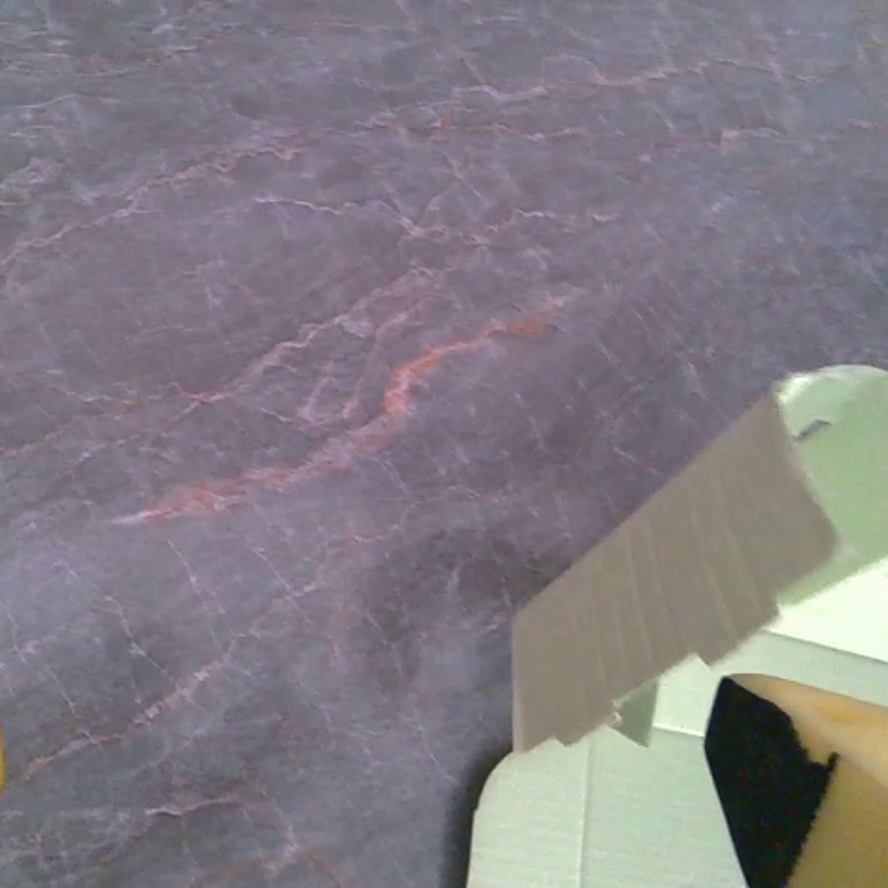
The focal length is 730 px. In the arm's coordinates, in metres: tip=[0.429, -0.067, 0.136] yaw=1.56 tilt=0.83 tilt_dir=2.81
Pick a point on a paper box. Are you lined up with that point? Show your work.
Paper box: pixel (783, 559)
Going straight down, the gripper lands at: (214, 702)
Gap right in the picture: about 0.085 m
Gap up in the picture: about 0.025 m
Picture right, in the arm's axes = (cos(yaw), sin(yaw)) = (cos(1.56), sin(1.56)) = (0.011, 1.000)
Picture up, in the arm's axes = (-sin(yaw), cos(yaw)) = (-1.000, 0.011)
Move = gap right * picture right + gap up * picture up = 0.085 * (0.011, 1.000) + 0.025 * (-1.000, 0.011) = (-0.024, 0.085) m
Target = tip + move = (0.429, -0.067) + (-0.024, 0.085) = (0.405, 0.018) m
Distance to move = sqrt((-0.024)^2 + 0.085^2) = 0.088 m
Lined up (within 0.02 m)? 0.088 >= 0.02, so no
